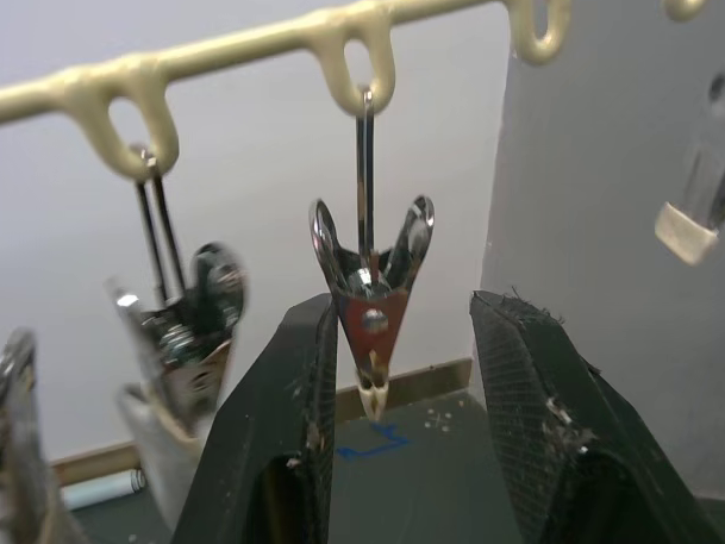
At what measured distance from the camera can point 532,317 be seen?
82 mm

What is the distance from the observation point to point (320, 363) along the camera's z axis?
2.95 inches

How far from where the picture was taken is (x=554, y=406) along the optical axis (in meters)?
0.064

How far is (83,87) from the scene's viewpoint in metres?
0.096

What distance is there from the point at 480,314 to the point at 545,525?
1.59 inches

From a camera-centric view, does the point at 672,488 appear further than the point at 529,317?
No

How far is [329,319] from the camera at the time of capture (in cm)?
8.9

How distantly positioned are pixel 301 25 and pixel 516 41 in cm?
5.4

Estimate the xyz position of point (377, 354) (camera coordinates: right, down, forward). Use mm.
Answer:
(3, 19, 106)

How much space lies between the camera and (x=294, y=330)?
0.275 feet

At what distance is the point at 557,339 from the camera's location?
0.248ft

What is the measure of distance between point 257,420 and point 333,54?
3.16 inches

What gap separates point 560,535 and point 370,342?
0.173 ft

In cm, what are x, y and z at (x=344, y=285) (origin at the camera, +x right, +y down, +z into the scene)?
(-0.4, 0.3, 10.6)

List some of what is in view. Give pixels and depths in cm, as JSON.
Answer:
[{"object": "metal clip", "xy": [370, 302], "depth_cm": 10.5}]

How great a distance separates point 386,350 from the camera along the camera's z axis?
11.2 centimetres

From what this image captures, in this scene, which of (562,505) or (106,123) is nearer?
(562,505)
